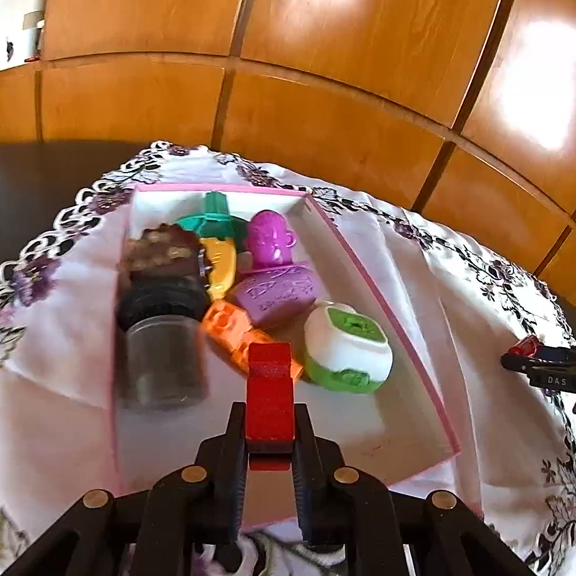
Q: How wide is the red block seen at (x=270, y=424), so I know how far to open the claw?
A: 1.5 centimetres
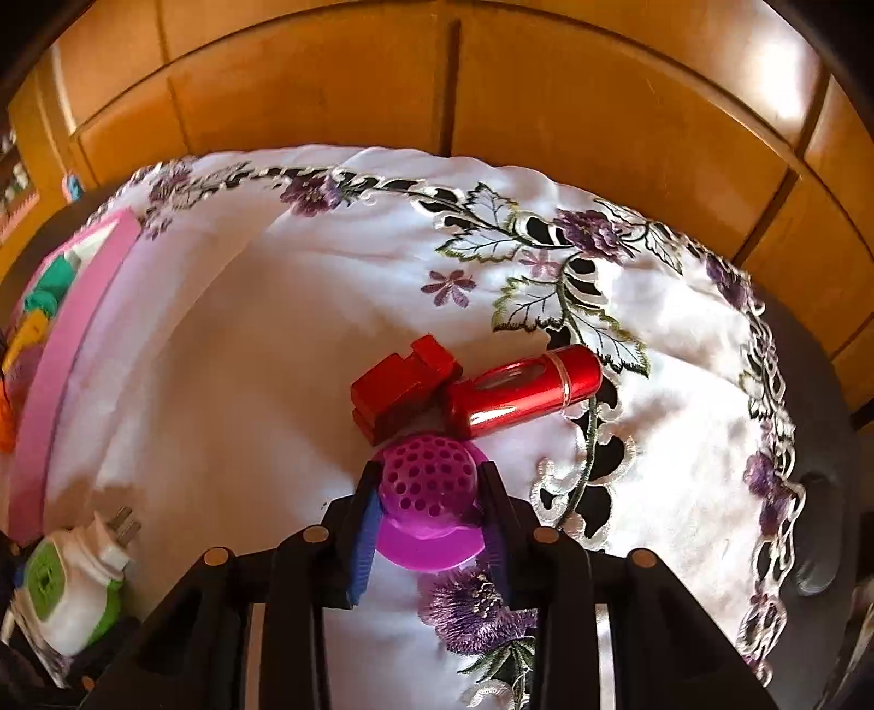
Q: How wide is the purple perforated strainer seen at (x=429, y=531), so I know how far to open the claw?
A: 2.8 centimetres
